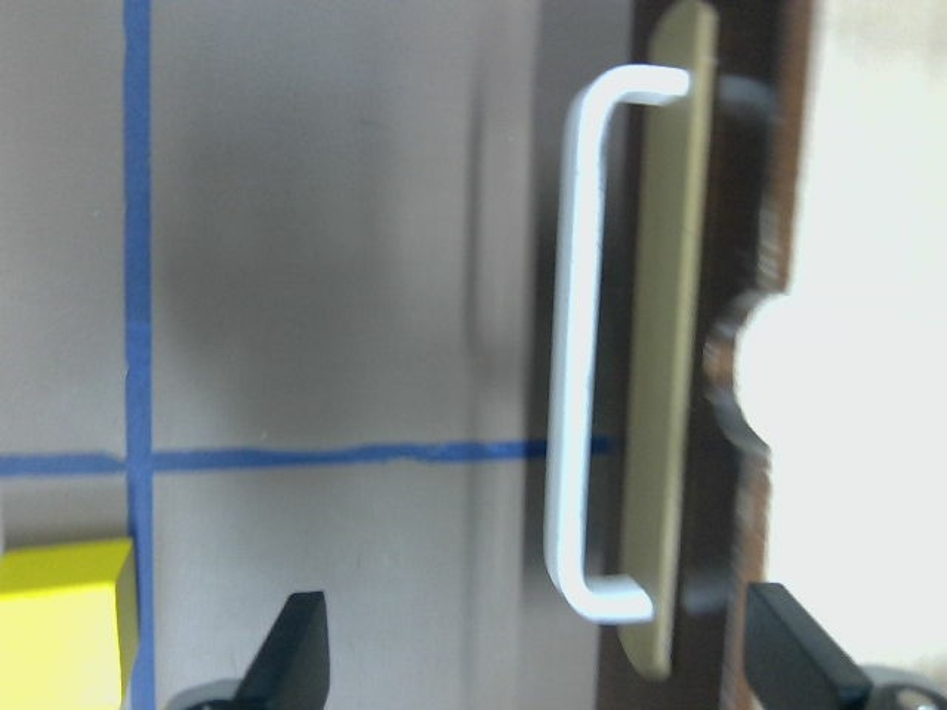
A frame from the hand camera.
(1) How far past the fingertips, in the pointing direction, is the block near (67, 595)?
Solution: 11 cm
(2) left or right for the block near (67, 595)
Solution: left
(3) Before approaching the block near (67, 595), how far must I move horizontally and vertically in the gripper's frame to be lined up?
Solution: 18 cm left, 5 cm down
